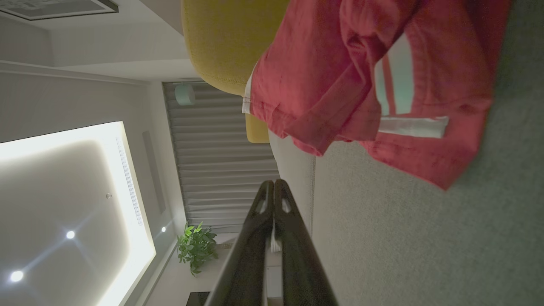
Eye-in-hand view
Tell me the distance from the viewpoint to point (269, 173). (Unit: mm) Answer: approx. 4111 millimetres
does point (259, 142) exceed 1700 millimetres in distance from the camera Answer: yes
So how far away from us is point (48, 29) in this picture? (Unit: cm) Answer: approx. 154.5 centimetres
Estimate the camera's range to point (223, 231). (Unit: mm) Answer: approx. 4487 millimetres
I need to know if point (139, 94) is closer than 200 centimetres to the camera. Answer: no
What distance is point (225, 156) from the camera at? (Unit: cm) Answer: approx. 398.6 centimetres
